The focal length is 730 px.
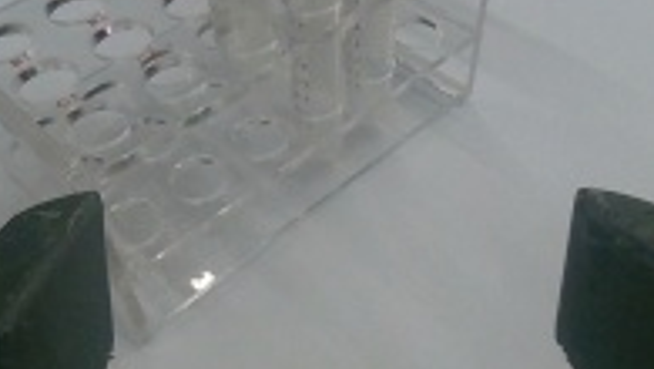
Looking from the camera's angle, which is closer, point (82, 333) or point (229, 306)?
point (82, 333)

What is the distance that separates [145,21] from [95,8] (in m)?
0.018

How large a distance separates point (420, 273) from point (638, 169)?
8.8 cm

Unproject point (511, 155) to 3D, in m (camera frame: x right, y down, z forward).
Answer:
(0.064, -0.009, 0.262)

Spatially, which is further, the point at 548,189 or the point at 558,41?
the point at 558,41

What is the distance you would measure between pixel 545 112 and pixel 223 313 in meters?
0.142

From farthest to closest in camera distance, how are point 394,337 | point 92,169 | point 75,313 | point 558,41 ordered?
point 558,41 > point 394,337 > point 92,169 > point 75,313

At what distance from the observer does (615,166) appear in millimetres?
257

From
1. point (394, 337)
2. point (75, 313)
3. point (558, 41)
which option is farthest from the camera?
point (558, 41)

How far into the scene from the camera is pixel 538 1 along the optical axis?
32.4 cm

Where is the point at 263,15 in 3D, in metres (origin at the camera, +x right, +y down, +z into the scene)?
(-0.018, -0.047, 0.207)

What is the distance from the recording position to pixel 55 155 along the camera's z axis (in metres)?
0.172

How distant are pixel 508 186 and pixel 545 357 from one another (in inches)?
2.59

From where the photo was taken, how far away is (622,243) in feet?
0.290

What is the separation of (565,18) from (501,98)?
59 mm

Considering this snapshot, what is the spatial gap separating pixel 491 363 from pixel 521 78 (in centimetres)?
12.7

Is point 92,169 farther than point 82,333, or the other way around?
point 92,169

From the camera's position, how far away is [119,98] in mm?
186

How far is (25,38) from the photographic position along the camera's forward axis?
20.3 centimetres

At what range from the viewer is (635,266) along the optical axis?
0.280 feet

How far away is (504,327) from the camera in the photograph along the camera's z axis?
0.703ft

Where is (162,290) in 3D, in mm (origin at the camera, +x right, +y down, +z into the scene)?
(-50, 32, 216)

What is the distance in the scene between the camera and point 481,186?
0.253 m
